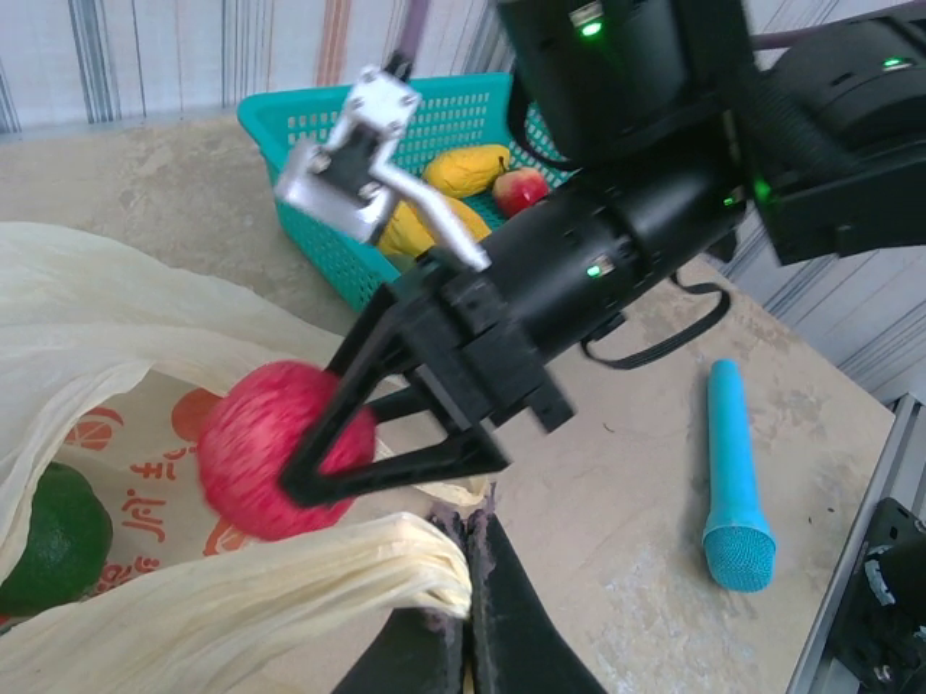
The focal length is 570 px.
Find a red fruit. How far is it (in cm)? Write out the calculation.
Pixel: (518, 188)
Edges: (497, 201), (541, 176)
Size in pixels = √((541 − 497)² + (201 − 176)²) = 51 px
Real size ≈ 5.4 cm
Depth = focal length × real size / size in pixels = 570 × 5.4 / 51 = 60.4 cm
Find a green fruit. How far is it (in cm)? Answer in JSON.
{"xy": [60, 567], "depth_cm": 25.4}
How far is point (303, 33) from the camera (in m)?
0.640
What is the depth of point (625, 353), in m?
0.553
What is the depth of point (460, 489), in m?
0.380
